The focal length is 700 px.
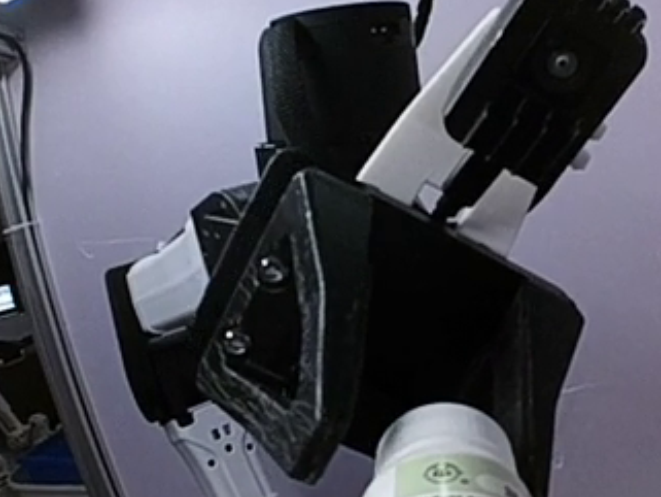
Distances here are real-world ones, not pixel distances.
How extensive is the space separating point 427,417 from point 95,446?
28.50 inches

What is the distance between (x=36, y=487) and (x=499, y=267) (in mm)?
978

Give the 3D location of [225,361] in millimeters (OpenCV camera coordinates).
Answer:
(-29, 30, 186)

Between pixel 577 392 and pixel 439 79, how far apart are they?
0.591 m

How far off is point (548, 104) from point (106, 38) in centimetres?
65.5

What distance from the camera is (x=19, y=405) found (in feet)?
4.214

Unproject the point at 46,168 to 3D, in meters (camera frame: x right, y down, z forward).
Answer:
(-0.320, -0.087, 0.738)

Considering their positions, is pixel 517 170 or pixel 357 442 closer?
pixel 517 170

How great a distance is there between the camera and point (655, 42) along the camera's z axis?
65.1 cm

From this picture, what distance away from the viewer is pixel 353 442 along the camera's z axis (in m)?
0.198

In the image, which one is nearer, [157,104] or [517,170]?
[517,170]

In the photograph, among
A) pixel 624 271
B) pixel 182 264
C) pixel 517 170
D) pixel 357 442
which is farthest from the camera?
pixel 624 271

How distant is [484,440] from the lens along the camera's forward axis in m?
0.112

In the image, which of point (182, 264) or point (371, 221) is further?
point (182, 264)

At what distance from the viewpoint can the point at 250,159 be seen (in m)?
0.708

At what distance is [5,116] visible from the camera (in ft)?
2.389

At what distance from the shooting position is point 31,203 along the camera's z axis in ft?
2.440

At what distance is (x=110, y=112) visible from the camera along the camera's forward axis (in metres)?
0.723

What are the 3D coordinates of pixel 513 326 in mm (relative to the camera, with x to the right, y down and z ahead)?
(46, 20, 170)

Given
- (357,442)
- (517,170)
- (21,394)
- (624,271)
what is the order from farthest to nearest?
(21,394)
(624,271)
(357,442)
(517,170)

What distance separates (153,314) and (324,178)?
338mm

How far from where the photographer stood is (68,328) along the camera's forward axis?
754 millimetres

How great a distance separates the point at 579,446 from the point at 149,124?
0.574 m
